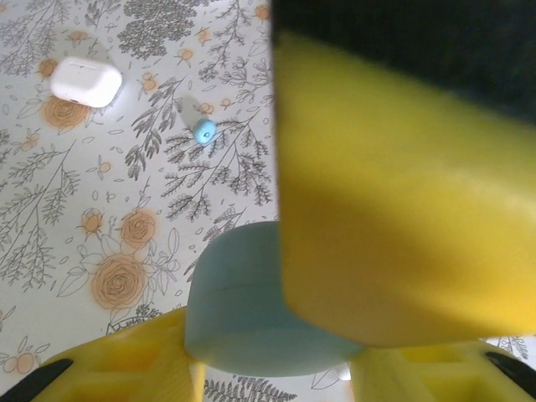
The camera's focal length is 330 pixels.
[request] Wider than 0.08 m? I mean the white case seen at (86,81).
[reply] No.
[request] Which of the white case seen at (86,81) or the light-blue charging case seen at (252,302) is the shorter distance from the camera? Tell me briefly.
[reply] The light-blue charging case sits closer.
